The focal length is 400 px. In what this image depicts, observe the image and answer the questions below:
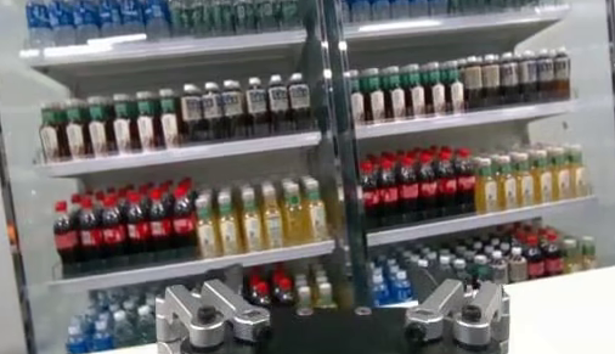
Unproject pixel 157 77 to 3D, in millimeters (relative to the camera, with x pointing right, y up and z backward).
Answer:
(-559, 371, -1479)

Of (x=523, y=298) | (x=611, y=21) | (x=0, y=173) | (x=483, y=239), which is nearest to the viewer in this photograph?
(x=523, y=298)

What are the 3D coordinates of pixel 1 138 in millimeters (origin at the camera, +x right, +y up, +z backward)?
(-851, 108, -1092)

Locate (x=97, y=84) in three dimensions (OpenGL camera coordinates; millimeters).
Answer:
(-788, 347, -1484)

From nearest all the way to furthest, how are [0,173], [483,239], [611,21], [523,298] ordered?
[523,298] < [0,173] < [611,21] < [483,239]

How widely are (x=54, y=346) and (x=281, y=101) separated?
1067mm

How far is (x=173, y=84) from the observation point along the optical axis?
1514mm

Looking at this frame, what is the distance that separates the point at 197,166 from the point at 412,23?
94.7cm

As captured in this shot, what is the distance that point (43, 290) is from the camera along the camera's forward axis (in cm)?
119.8

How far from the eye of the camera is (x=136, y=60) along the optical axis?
1.296 metres

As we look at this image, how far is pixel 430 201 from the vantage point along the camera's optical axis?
140.5cm

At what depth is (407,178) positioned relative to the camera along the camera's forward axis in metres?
1.390

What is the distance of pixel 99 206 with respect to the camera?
1.262 m

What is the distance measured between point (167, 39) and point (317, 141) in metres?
0.578

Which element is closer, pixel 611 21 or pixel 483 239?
pixel 611 21

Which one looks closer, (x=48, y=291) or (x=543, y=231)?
(x=48, y=291)

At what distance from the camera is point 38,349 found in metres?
1.162

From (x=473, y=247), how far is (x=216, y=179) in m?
1.028

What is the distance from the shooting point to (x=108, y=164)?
122.9 centimetres

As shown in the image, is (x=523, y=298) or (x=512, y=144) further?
(x=512, y=144)

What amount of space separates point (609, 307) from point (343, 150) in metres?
0.795

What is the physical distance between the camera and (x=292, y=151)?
1.597 m

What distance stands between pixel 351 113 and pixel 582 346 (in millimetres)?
883
